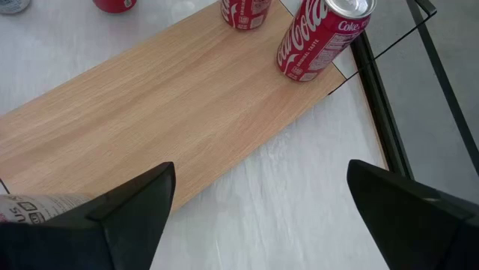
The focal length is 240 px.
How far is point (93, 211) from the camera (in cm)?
6.1
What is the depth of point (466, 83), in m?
1.492
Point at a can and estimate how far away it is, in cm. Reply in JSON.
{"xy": [245, 12], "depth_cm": 29.7}
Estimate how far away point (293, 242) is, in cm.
32.2
